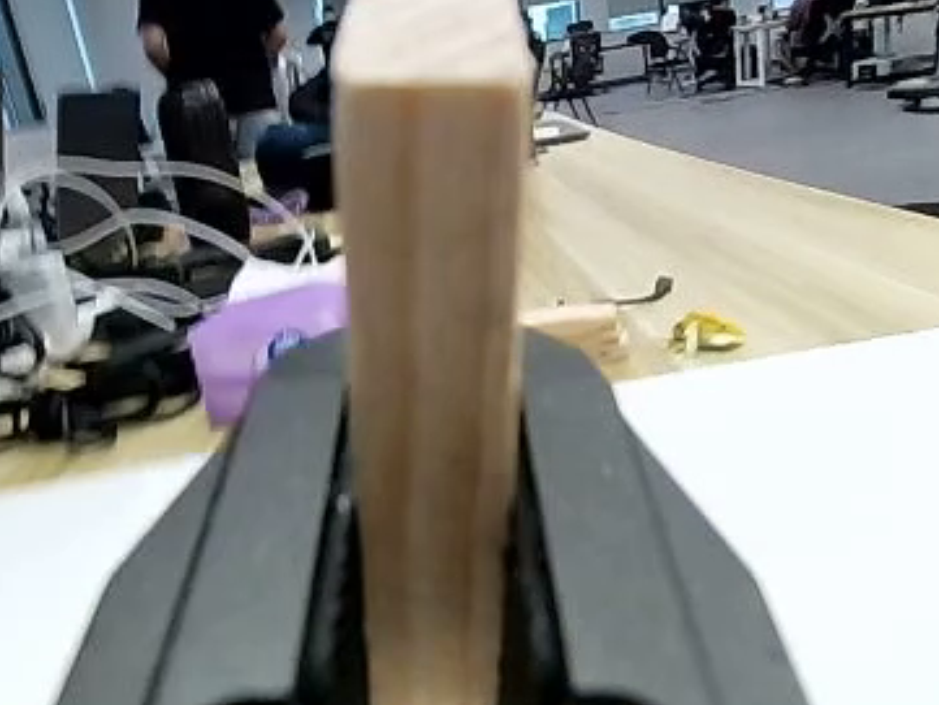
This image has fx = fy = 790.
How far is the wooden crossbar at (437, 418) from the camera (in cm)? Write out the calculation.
Actual span ≈ 1.4 cm
Endpoints: (352, 418), (518, 418)
Span in the image = 518 - 352 = 166 px
Distance from the camera = focal length × actual span / span in the image = 790 × 1.4 / 166 = 6.7 cm
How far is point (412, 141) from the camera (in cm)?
5.6
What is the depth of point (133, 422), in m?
0.51
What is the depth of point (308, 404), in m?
0.07
